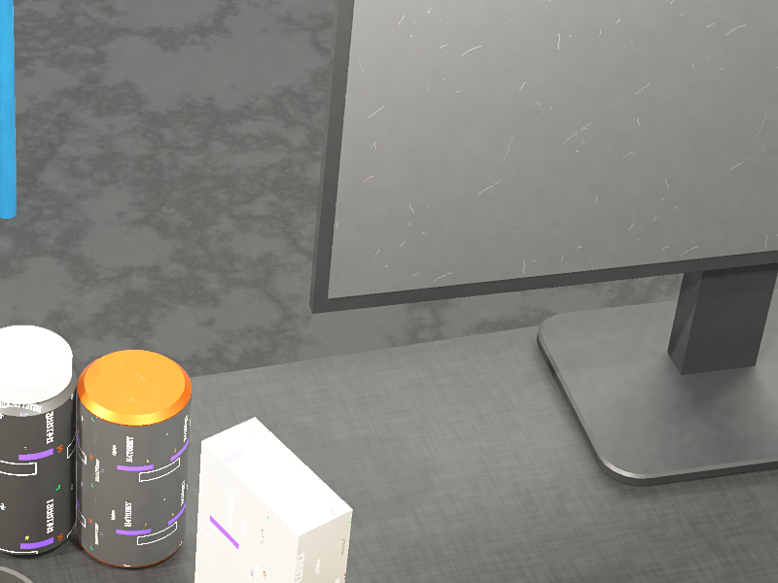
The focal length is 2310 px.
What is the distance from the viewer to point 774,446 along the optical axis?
4.944 ft

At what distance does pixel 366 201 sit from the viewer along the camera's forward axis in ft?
4.51

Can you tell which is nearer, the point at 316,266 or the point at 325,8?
the point at 316,266

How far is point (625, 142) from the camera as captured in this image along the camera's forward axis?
1.40 m

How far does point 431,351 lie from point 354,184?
0.23 metres

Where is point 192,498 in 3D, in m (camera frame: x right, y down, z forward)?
(-0.123, 0.129, 1.435)

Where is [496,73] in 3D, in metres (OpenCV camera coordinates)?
(0.062, -0.127, 1.342)

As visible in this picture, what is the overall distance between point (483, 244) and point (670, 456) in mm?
196

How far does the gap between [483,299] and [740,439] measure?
158.8 centimetres

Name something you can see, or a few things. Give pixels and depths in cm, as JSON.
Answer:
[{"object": "can", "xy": [132, 458], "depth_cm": 132.4}]

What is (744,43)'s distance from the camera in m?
1.38

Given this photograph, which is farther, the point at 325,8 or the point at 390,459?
the point at 325,8

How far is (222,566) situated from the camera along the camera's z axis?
1262 mm

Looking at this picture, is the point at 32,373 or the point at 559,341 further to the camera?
the point at 559,341

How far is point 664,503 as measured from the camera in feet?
4.82

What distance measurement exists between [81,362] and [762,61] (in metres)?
1.66

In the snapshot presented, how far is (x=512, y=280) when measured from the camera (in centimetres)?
144.7

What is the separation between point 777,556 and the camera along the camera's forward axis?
1440mm
